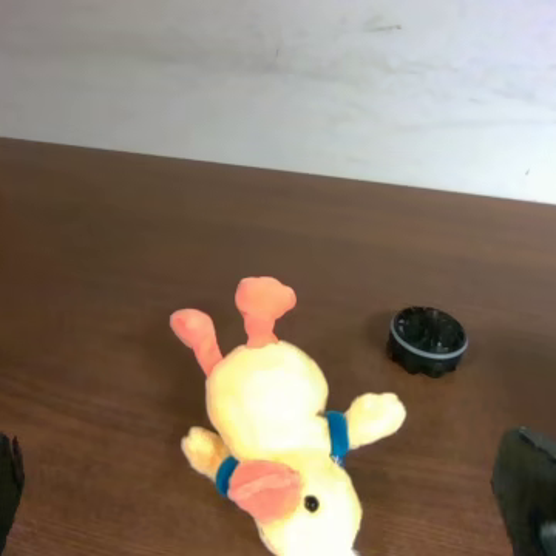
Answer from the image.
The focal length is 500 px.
| gripper-frame in-plane end effector move to the yellow plush duck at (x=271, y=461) | 0.005 metres right; 0.109 metres down. |
| required lateral move for the small black round cap | Right. |
